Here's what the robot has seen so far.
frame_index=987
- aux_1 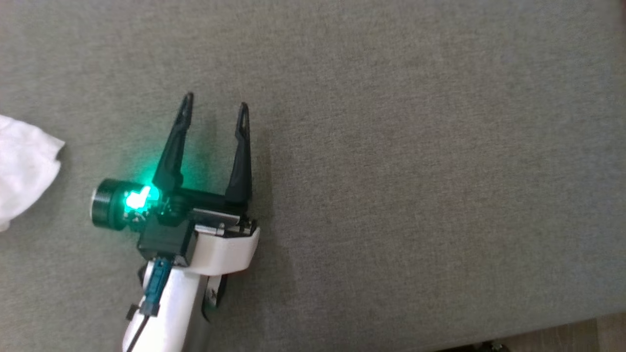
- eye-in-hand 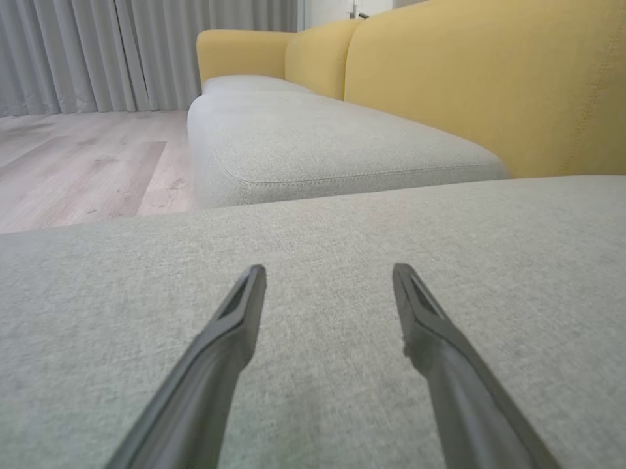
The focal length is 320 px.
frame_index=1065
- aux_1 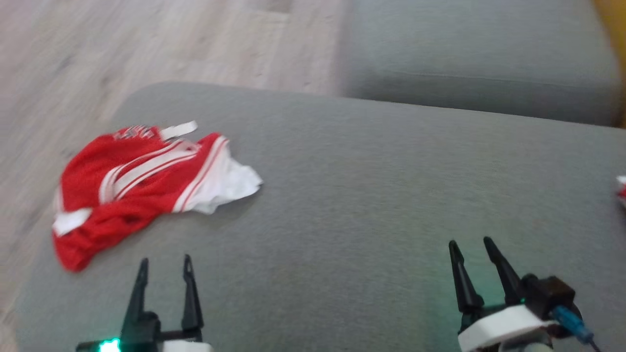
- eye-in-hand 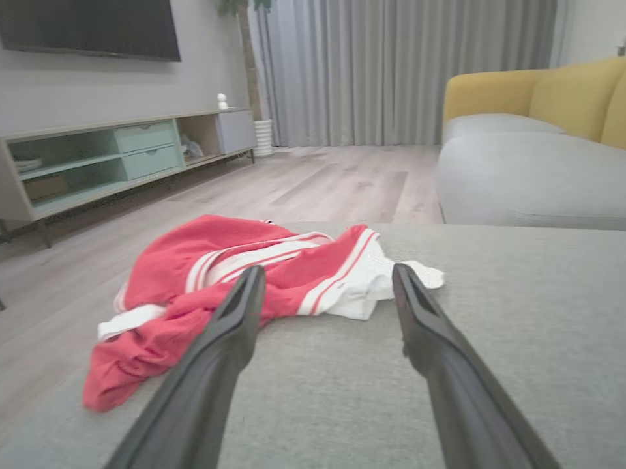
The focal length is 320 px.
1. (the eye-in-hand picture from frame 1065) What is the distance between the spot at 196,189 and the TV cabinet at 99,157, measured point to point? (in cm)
62.5
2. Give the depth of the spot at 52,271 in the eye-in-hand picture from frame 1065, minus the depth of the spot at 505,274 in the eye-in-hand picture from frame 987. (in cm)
109.3
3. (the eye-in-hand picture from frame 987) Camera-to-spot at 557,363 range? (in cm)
11.1
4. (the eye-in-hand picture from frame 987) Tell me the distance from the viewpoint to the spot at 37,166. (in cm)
153.8
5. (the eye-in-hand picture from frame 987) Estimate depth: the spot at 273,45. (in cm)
238.0
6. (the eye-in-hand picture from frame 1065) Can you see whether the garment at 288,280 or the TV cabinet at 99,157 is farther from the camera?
TV cabinet
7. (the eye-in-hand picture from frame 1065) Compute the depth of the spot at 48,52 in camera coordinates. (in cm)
164.8
